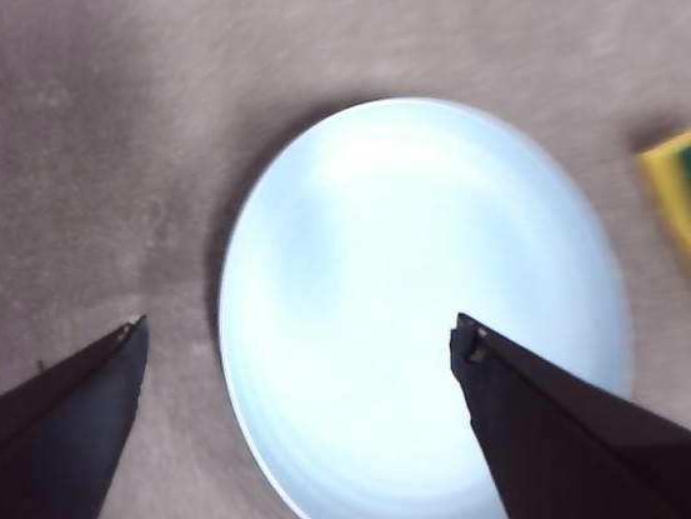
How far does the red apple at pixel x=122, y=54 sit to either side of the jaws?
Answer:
Not in the image
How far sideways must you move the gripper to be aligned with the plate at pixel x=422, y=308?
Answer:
2.3 in right
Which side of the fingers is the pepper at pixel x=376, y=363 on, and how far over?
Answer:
Pepper not found
